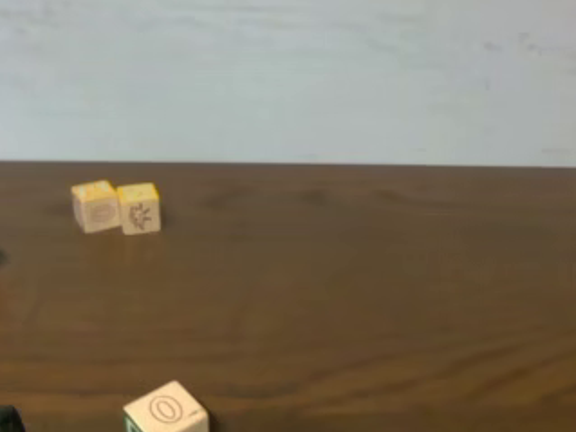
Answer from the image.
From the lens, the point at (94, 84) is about 56.2 centimeters away.
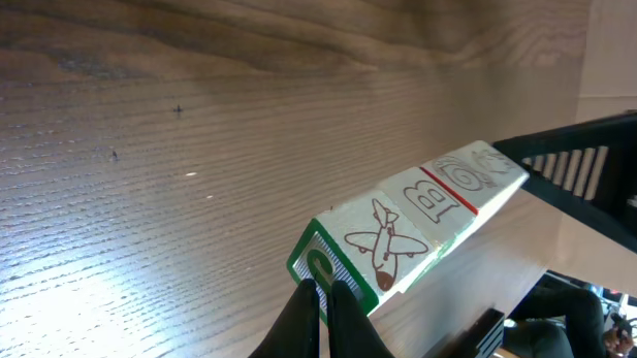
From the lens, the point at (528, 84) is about 49.7 centimeters away.
